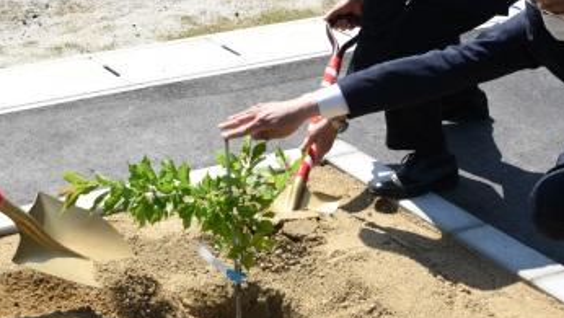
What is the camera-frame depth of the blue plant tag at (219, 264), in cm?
404.3
